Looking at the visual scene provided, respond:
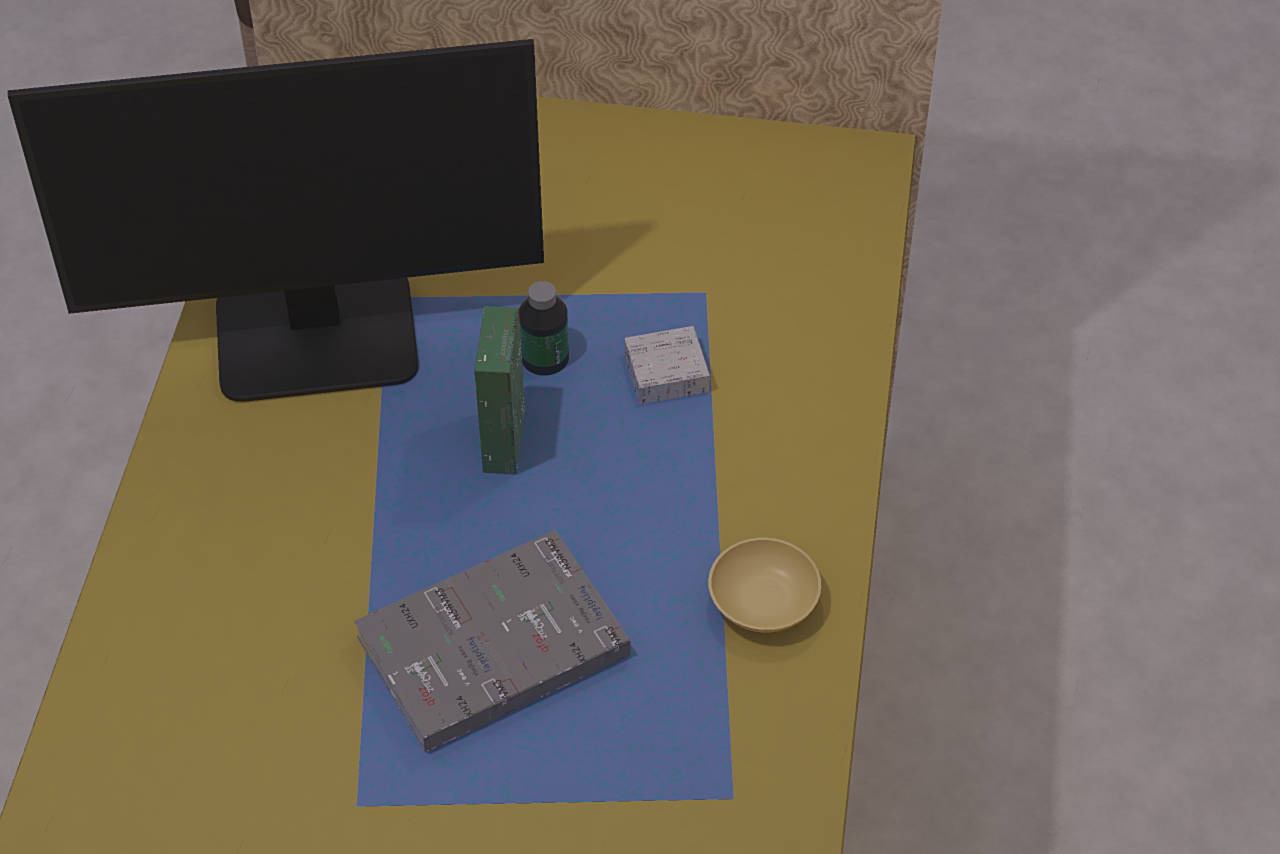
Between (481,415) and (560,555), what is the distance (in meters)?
0.17

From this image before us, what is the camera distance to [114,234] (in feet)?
8.17

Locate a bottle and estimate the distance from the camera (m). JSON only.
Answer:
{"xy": [544, 330], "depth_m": 2.570}

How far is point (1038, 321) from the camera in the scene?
3552 mm

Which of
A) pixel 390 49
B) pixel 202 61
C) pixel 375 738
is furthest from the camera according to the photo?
pixel 202 61

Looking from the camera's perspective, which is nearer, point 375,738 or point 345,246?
point 375,738

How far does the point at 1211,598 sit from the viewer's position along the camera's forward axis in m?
3.23

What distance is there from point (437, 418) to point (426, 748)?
0.42m

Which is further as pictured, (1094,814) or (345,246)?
(1094,814)

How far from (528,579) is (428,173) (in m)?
0.44

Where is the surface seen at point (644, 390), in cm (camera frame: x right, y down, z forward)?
(0.5, -4.0, 258.5)

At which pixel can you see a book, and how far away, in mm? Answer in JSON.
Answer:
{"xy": [491, 639], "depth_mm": 2375}

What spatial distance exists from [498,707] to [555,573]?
0.17 m

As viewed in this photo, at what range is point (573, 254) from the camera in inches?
108.10

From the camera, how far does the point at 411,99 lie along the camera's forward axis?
7.884 feet

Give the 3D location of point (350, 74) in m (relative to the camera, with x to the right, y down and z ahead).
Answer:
(-0.289, -0.352, 2.365)

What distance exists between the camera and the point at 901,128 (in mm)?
2866

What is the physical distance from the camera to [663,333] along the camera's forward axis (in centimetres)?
262.9

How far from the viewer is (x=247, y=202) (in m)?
2.48
